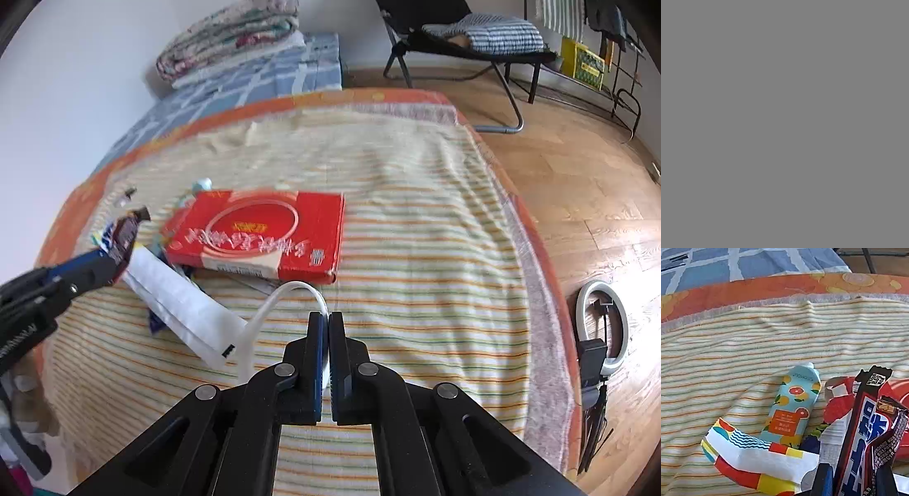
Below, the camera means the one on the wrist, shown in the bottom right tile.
Please give distance of the surface at (x=725, y=291) from the colourful paper wrapper at (x=748, y=456). Answer in inches.

About 13.9 inches.

Please tell me the depth of the blue tube at (x=793, y=405) as seen from the camera. Answer in inches.

Close to 9.2 inches.

Can you tell how far the brown candy bar wrapper at (x=862, y=448) is from the camera in inches?

I'd estimate 4.6 inches.

